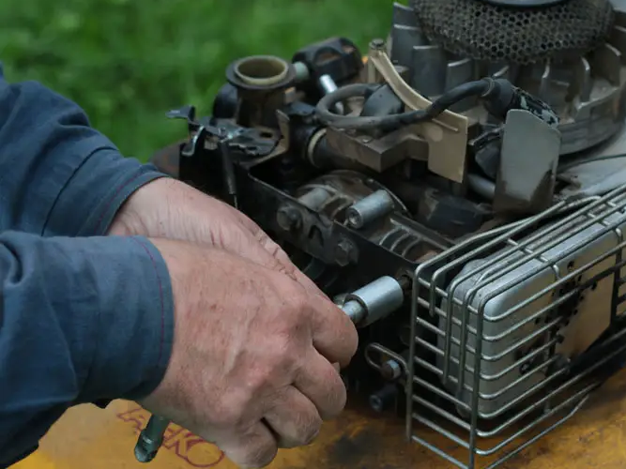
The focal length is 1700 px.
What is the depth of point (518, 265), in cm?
107.5
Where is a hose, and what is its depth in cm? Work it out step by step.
Position in the image: (398, 117)
Opposite edges: (317, 115), (496, 87)
Span in pixels = sqrt((496 - 317)^2 + (115 - 87)^2) = 181 px
Actual span: about 12.0 cm
Distance from the camera = focal length * actual span / span in pixels = 1700 * 12.0 / 181 = 112.7 cm
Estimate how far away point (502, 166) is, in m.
1.130
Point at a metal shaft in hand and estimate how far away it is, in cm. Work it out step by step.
Position in the image: (357, 311)
Opposite edges: (135, 448), (400, 285)
Span in pixels = sqrt((400 - 135)^2 + (448 - 285)^2) = 311 px
Actual span: about 19.8 cm
Distance from the camera = focal length * actual span / span in pixels = 1700 * 19.8 / 311 = 108.2 cm
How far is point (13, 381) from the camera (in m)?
0.939
